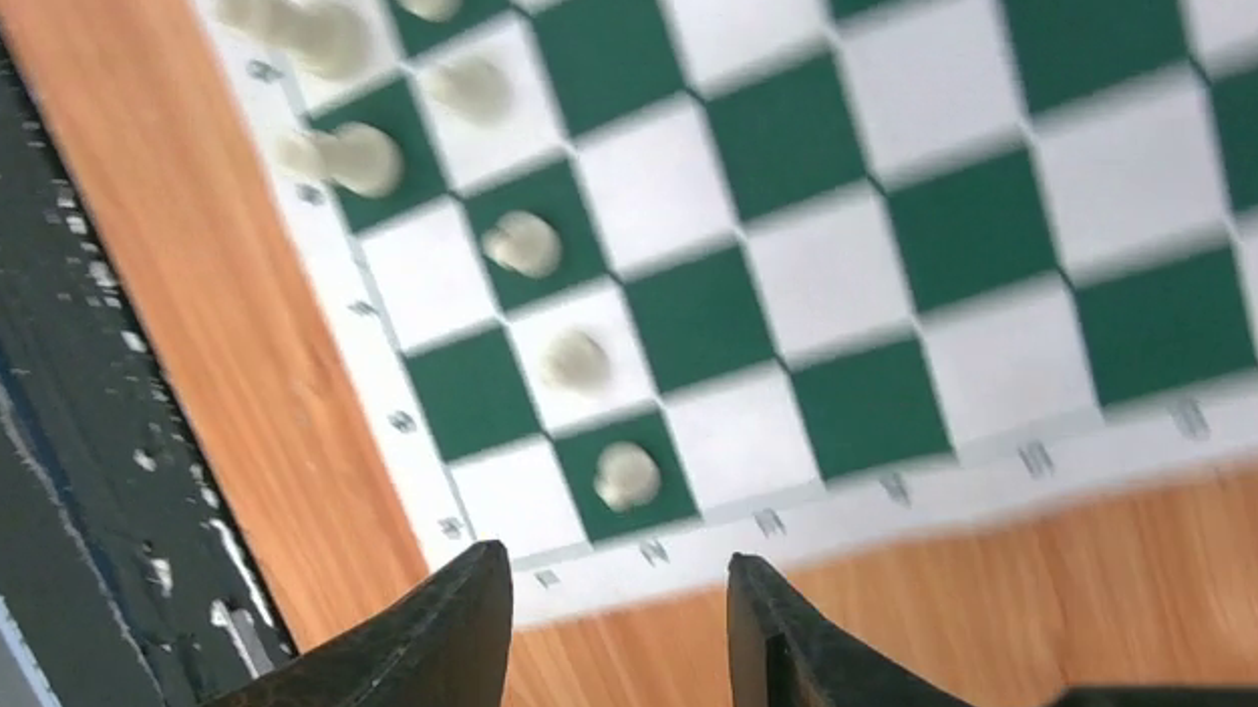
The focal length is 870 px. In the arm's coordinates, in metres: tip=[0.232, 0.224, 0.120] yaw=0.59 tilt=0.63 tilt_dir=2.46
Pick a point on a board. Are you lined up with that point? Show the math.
Board: pixel (1023, 246)
Where the gripper would land if lowered vertically: (711, 427)
Error right in the picture ≈ 0.079 m
Error up in the picture ≈ 0.051 m
Picture right, in the arm's axes = (cos(yaw), sin(yaw)) = (cos(0.59), sin(0.59)) = (0.831, 0.556)
Picture up, in the arm's axes = (-sin(yaw), cos(yaw)) = (-0.556, 0.831)
Move = error right · picture right + error up · picture up = 0.079 · (0.831, 0.556) + 0.051 · (-0.556, 0.831) = (0.037, 0.086) m
New position = tip + move = (0.232, 0.224) + (0.037, 0.086) = (0.269, 0.310) m
Length of the move = √(0.037² + 0.086²) = 0.094 m
Lined up (within 0.02 m)? 0.094 ≥ 0.02, so no
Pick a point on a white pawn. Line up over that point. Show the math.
White pawn: pixel (347, 156)
Where the gripper would land if lowered vertically: (711, 427)
Error right in the picture ≈ -0.102 m
Error up in the picture ≈ 0.076 m
Picture right, in the arm's axes = (cos(yaw), sin(yaw)) = (cos(0.59), sin(0.59)) = (0.831, 0.556)
Picture up, in the arm's axes = (-sin(yaw), cos(yaw)) = (-0.556, 0.831)
Move = error right · picture right + error up · picture up = -0.102 · (0.831, 0.556) + 0.076 · (-0.556, 0.831) = (-0.127, 0.006) m
New position = tip + move = (0.232, 0.224) + (-0.127, 0.006) = (0.105, 0.230) m
Length of the move = √((-0.127)² + 0.006²) = 0.127 m
Lined up before the move (within 0.02 m)? 0.127 ≥ 0.02, so no
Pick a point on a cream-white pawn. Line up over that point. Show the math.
Cream-white pawn: pixel (624, 486)
Where the gripper would land if lowered vertically: (711, 427)
Error right in the picture ≈ -0.025 m
Error up in the picture ≈ -0.018 m
Picture right, in the arm's axes = (cos(yaw), sin(yaw)) = (cos(0.59), sin(0.59)) = (0.831, 0.556)
Picture up, in the arm's axes = (-sin(yaw), cos(yaw)) = (-0.556, 0.831)
Move = error right · picture right + error up · picture up = -0.025 · (0.831, 0.556) + (-0.018) · (-0.556, 0.831) = (-0.011, -0.029) m
New position = tip + move = (0.232, 0.224) + (-0.011, -0.029) = (0.221, 0.195) m
Length of the move = √((-0.011)² + (-0.029)²) = 0.031 m
Lined up before the move (within 0.02 m)? 0.031 ≥ 0.02, so no
